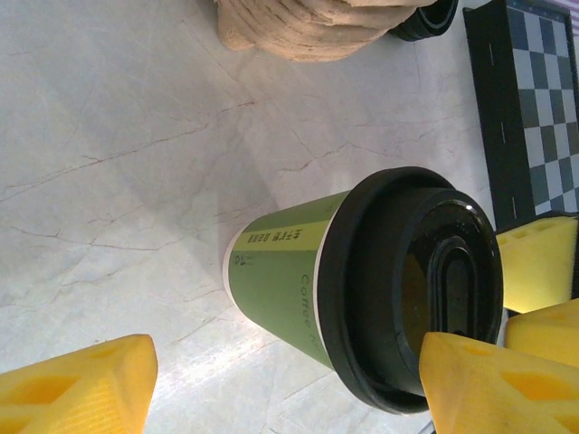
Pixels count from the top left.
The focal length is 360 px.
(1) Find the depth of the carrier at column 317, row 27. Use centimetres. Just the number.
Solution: 15.5
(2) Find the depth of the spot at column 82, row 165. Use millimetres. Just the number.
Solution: 165
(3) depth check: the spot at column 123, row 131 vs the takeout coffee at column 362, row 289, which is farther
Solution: spot at column 123, row 131
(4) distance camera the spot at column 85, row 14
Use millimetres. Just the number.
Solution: 168
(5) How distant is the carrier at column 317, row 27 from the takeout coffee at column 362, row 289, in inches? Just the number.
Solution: 4.6
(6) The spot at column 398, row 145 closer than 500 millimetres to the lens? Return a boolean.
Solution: true
